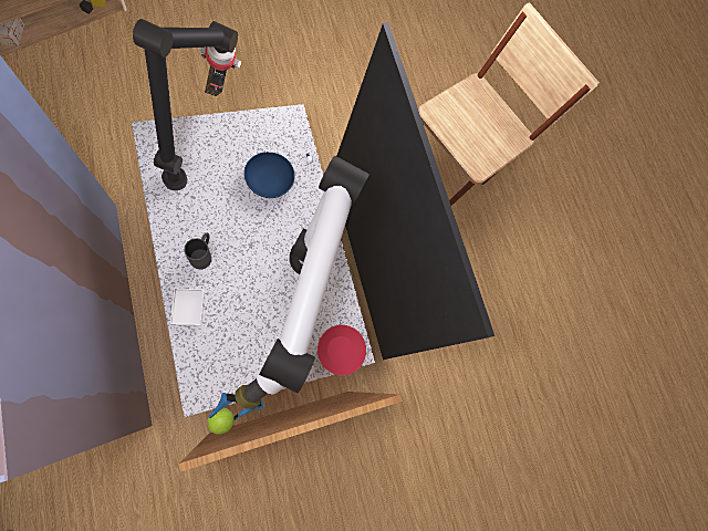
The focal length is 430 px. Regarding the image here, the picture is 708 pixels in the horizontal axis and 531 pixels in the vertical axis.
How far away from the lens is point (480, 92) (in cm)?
199.2

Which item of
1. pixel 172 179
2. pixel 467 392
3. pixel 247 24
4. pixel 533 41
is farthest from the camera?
pixel 247 24

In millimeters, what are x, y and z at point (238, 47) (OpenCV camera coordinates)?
(-623, -1177, 2310)

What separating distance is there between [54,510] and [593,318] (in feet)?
8.564

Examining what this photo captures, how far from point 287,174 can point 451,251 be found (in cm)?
63.4

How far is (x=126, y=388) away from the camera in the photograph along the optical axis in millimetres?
1511

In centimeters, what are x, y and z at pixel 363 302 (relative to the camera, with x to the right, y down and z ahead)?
(4.6, 18.0, 207.9)

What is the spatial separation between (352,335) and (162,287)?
603mm

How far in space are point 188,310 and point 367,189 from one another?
83.9 cm

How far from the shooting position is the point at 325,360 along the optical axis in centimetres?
133.5

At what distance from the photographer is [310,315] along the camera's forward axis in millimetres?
1015

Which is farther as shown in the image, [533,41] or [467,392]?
[467,392]

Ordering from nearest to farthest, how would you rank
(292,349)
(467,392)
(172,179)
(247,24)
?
(292,349) → (172,179) → (467,392) → (247,24)

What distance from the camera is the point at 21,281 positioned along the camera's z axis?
3.041 ft

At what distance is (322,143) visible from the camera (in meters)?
2.264

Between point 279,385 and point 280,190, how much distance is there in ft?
2.309

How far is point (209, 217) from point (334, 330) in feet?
1.785

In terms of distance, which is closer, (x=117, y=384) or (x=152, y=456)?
(x=117, y=384)

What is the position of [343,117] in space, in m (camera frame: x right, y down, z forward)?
(-0.057, -0.804, 2.333)

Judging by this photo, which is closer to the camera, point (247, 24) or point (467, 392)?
point (467, 392)

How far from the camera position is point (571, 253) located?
2.418 meters

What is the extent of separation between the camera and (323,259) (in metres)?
1.038

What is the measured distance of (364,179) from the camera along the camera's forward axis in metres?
1.076
